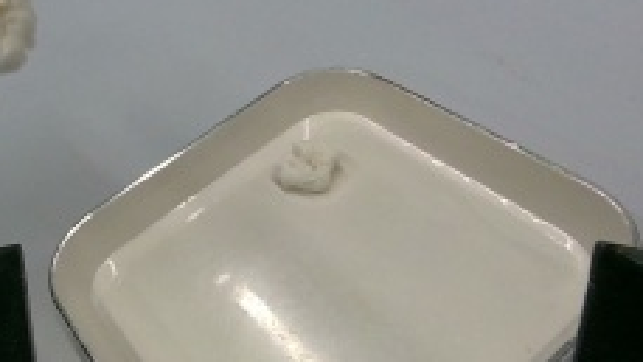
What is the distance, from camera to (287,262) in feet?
0.701

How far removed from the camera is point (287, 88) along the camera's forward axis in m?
0.258

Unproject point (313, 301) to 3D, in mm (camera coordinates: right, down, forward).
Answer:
(-3, 40, 200)

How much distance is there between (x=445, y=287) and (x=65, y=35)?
0.285 metres

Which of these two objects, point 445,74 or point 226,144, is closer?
point 226,144

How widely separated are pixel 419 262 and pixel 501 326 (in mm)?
33

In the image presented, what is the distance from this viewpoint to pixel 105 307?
0.212 meters

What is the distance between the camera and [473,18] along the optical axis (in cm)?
30.1

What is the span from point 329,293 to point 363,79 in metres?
0.093

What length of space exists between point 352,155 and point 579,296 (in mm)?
97

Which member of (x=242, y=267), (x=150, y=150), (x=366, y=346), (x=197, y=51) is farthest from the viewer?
(x=197, y=51)

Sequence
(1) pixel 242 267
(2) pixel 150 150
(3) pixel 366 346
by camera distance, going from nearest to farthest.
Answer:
(3) pixel 366 346
(1) pixel 242 267
(2) pixel 150 150

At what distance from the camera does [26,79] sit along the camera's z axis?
0.336 meters

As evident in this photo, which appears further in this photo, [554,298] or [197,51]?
[197,51]

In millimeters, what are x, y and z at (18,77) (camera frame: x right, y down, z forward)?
(-177, -61, 341)

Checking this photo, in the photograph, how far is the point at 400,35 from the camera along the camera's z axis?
301 millimetres

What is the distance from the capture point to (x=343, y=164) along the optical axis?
0.243 metres

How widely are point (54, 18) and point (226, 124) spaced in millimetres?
207

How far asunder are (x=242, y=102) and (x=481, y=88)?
10.4cm

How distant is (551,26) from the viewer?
0.286m

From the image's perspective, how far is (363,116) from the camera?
0.847 feet

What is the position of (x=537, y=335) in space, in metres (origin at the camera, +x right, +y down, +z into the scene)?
(0.061, 0.045, 0.180)

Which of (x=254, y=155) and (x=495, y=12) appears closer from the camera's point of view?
(x=254, y=155)
